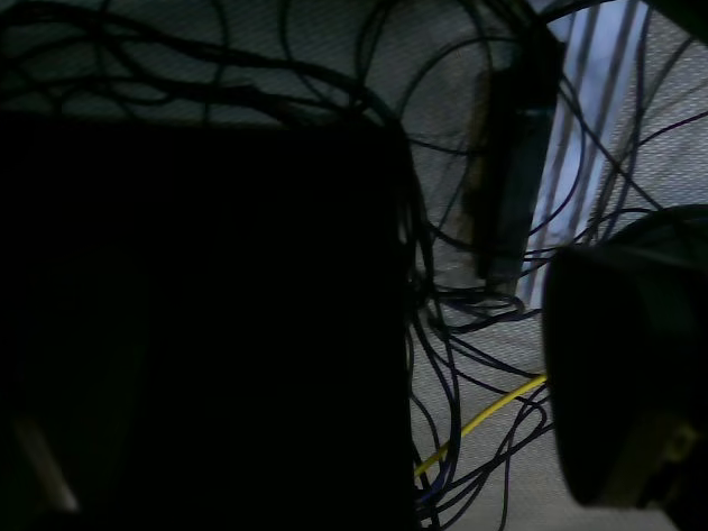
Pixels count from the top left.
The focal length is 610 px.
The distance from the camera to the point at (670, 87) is 67.9 centimeters.
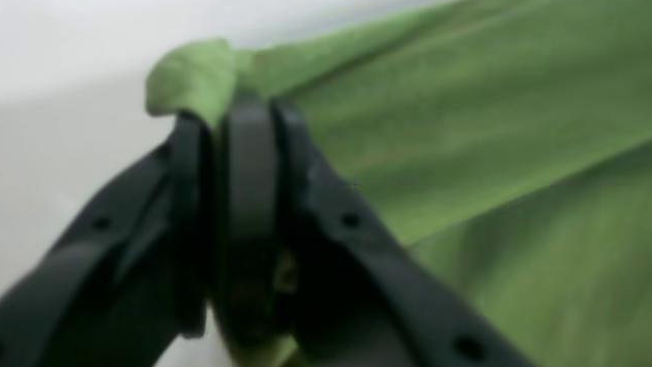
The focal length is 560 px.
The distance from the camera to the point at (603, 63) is 17.8 centimeters.
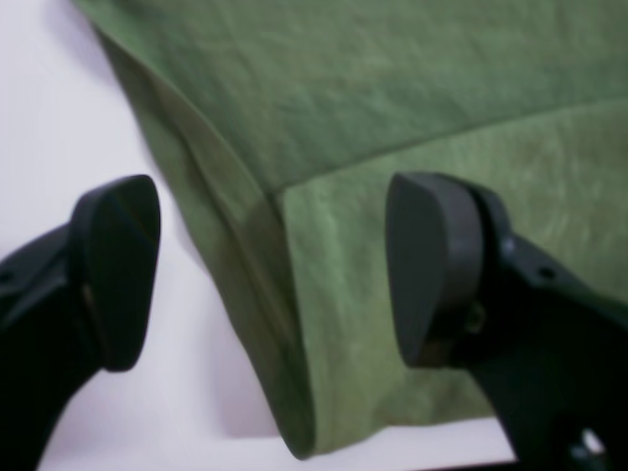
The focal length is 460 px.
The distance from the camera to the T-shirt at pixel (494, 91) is 18.9 centimeters.
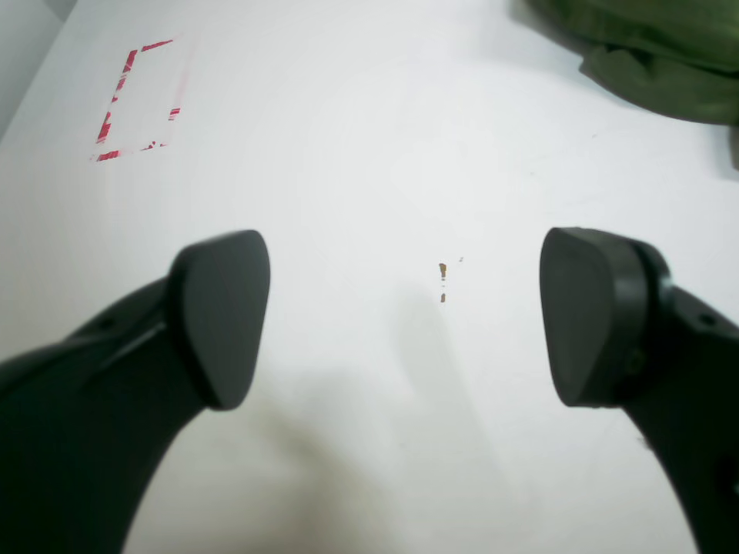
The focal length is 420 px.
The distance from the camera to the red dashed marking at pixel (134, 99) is 46.4 centimeters.
